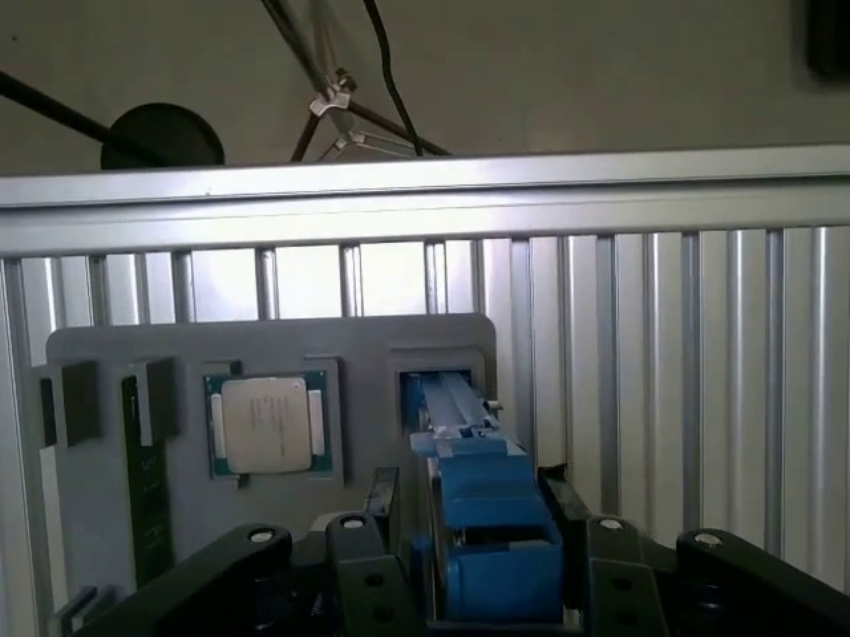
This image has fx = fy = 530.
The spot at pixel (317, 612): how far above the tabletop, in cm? 14.7 cm
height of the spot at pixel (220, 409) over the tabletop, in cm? 1.7 cm
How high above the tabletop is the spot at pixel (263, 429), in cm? 1.9 cm
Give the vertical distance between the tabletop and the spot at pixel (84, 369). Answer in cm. 1.7 cm
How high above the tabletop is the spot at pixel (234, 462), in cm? 1.7 cm
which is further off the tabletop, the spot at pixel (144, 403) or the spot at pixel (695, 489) the spot at pixel (144, 403)
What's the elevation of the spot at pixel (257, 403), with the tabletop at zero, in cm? 1.9 cm
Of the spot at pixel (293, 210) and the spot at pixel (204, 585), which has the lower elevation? the spot at pixel (293, 210)
